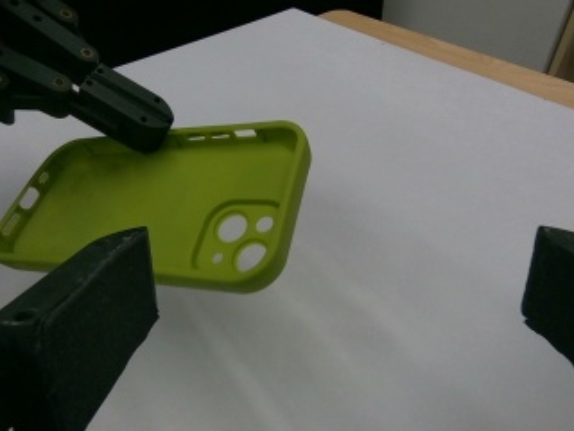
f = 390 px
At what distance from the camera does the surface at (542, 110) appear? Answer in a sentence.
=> The surface at (542, 110) sits 0.360 m from the camera.
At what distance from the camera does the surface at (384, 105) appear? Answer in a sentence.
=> The surface at (384, 105) sits 0.389 m from the camera.
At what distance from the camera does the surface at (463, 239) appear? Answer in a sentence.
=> The surface at (463, 239) sits 0.258 m from the camera.
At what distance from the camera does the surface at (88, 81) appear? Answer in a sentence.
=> The surface at (88, 81) sits 0.175 m from the camera.
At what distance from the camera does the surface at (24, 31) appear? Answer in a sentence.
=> The surface at (24, 31) sits 0.176 m from the camera.
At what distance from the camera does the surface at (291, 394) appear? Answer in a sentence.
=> The surface at (291, 394) sits 0.197 m from the camera.
